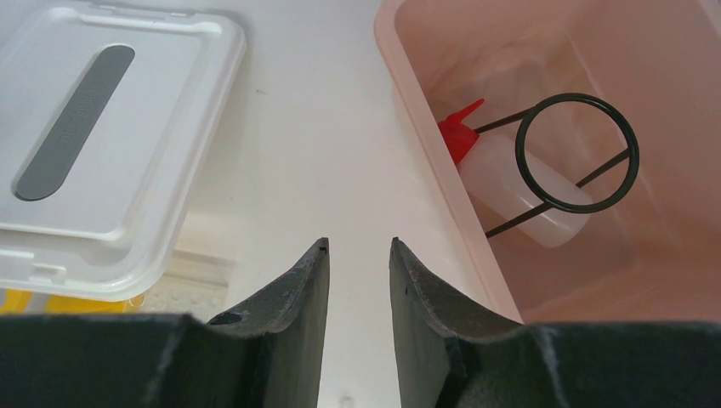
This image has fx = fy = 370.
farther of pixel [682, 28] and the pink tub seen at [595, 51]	pink tub seen at [595, 51]
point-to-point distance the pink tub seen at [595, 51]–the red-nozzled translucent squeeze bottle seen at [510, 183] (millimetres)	147
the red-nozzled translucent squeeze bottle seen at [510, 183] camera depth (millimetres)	312
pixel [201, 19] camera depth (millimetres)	365
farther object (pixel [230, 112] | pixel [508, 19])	pixel [230, 112]
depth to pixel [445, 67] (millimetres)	343
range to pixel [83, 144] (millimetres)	290
